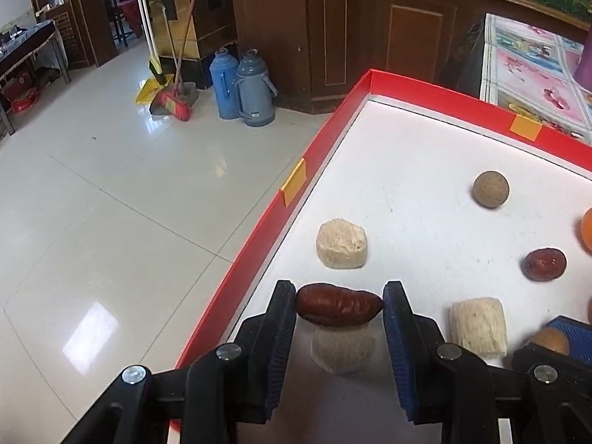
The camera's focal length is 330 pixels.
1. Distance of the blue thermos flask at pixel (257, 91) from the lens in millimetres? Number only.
1424
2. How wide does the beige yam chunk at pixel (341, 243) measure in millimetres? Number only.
24
